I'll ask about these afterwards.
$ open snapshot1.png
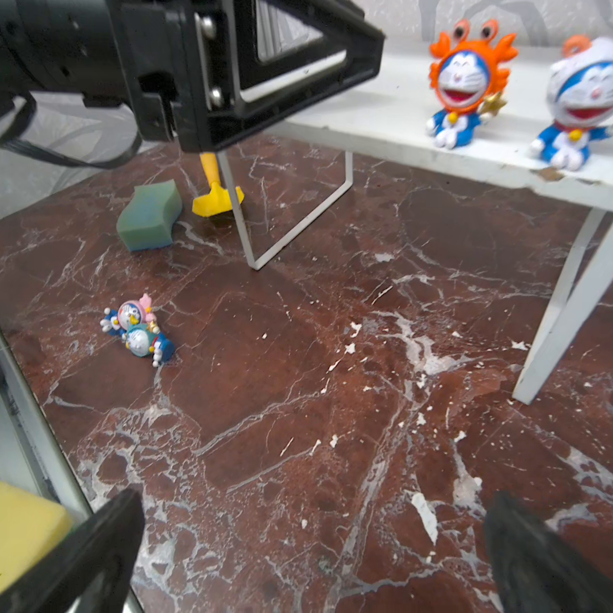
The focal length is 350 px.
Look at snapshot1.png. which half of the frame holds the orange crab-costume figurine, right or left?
right
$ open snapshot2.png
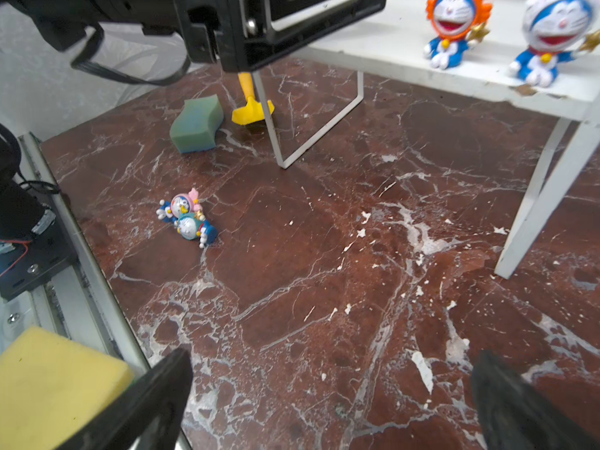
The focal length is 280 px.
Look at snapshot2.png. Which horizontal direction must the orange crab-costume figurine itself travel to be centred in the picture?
left
